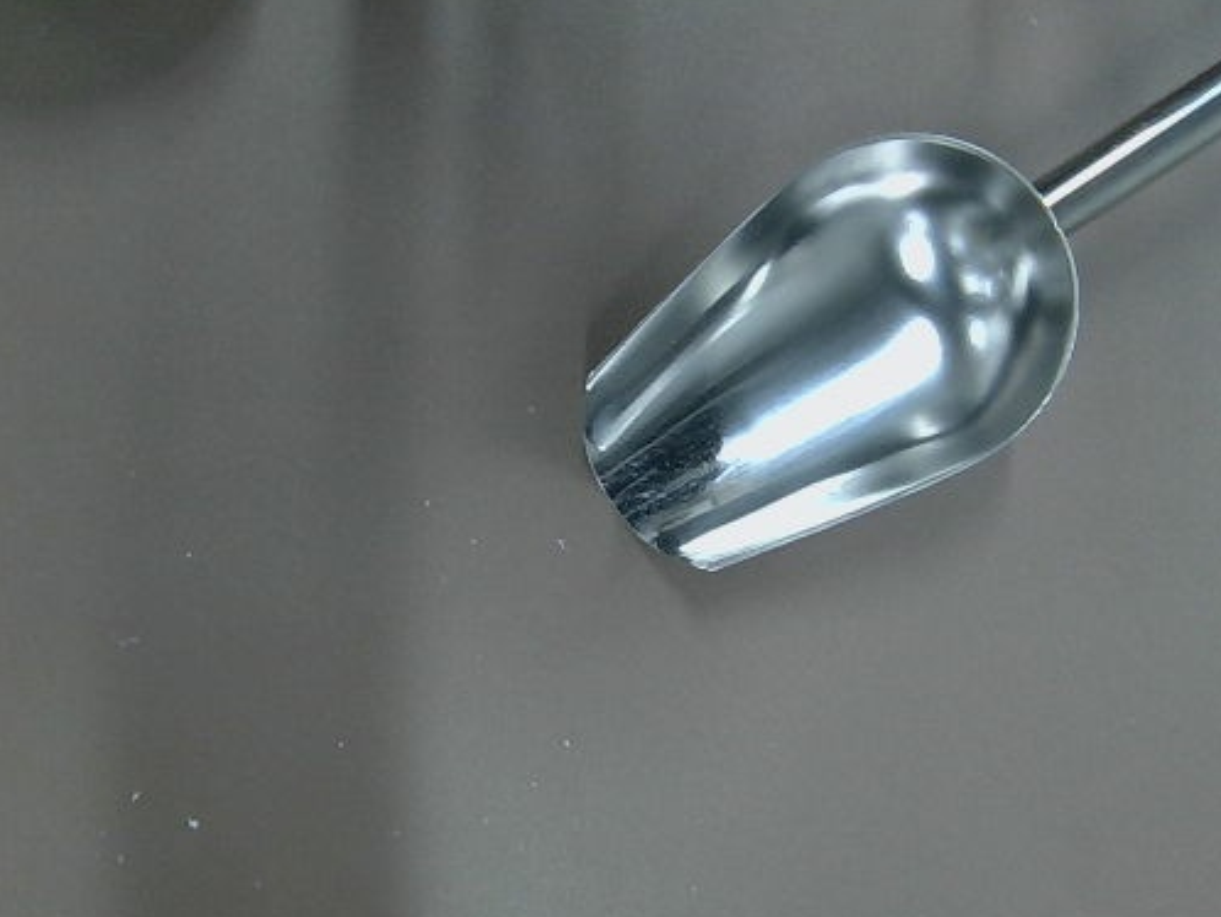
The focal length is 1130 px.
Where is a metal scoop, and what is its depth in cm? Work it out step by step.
Position in the image: (842, 354)
Endpoints: (877, 140), (1063, 371)
Size in the image = sqrt((1063 - 877)^2 + (371 - 140)^2) = 297 px
True size: about 8.4 cm
Distance = focal length * true size / size in the image = 1130 * 8.4 / 297 = 32.0 cm
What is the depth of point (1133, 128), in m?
0.318
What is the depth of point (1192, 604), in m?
0.361
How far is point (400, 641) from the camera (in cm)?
35.1
